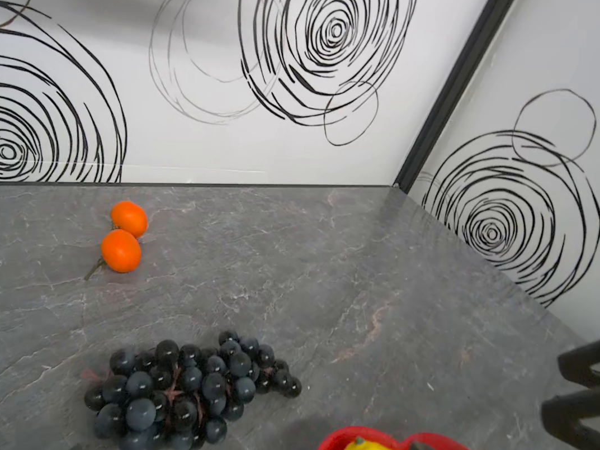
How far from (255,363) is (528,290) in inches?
23.97

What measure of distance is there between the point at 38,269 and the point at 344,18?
1.807 feet

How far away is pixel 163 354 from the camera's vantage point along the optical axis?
268 mm

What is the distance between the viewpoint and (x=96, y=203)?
459 millimetres

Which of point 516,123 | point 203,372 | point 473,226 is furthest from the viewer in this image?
point 473,226

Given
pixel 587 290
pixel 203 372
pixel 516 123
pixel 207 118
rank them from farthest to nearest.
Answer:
pixel 516 123
pixel 587 290
pixel 207 118
pixel 203 372

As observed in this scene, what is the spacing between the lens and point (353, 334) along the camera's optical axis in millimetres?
439

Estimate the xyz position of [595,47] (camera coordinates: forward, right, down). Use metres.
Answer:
(0.658, 0.449, -0.255)

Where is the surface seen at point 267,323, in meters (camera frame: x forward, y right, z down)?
(0.404, -0.038, 0.101)

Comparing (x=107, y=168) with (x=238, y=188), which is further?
(x=238, y=188)

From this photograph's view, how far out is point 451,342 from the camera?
49.1cm

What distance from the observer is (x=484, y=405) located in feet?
1.40

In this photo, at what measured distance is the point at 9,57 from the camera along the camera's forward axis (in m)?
0.41

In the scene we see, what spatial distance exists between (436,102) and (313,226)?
0.42 meters

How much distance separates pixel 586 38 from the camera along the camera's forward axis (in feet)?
2.18

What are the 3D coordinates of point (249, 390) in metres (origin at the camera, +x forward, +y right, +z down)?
(0.280, -0.040, 0.119)

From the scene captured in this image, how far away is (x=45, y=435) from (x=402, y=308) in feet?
1.37

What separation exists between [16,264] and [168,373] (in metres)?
0.21

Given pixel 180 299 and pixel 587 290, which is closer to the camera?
pixel 180 299

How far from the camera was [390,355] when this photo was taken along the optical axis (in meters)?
0.43

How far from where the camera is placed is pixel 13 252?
1.146ft

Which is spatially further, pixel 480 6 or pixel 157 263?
pixel 480 6

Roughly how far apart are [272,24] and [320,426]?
50.3 centimetres
